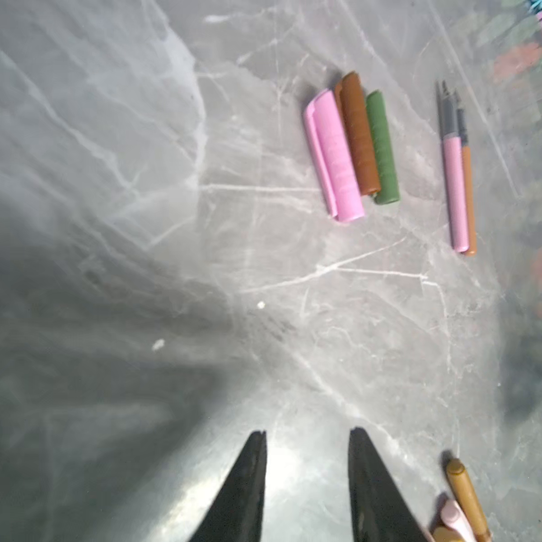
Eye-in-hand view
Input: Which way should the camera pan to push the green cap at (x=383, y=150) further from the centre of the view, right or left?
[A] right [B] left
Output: B
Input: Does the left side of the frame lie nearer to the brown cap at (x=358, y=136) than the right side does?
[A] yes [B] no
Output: B
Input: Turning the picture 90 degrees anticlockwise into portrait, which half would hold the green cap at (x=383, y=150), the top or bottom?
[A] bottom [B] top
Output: B
